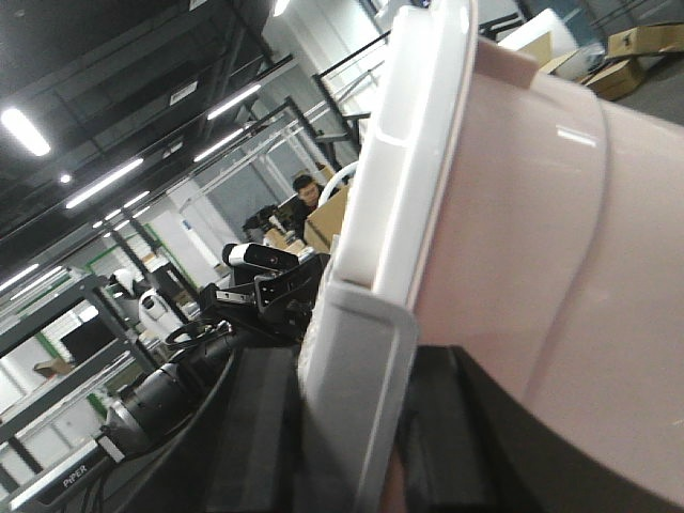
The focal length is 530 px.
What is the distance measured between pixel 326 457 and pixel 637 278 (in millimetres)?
82

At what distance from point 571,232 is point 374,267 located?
5.5 cm

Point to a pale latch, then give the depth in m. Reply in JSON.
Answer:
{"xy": [358, 374], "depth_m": 0.094}

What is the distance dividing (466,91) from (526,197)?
0.101 ft

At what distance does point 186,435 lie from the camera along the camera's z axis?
8.7 cm

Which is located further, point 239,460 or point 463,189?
point 463,189

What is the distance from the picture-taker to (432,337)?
114 millimetres

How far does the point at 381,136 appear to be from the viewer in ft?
0.337

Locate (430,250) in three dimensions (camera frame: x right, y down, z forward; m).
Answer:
(0.017, 0.002, 0.102)

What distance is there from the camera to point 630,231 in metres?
0.125

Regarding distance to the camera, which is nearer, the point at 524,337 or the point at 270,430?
the point at 270,430

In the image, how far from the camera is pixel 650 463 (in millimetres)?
128

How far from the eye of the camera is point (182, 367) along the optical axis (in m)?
0.499

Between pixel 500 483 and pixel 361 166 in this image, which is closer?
pixel 500 483

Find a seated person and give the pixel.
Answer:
[311, 192]

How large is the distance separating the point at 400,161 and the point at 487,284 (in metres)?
0.039

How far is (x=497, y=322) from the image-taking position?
120mm

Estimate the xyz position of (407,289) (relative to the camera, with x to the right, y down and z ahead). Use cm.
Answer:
(1.1, 0.9, 9.3)

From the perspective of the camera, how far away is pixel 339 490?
97mm
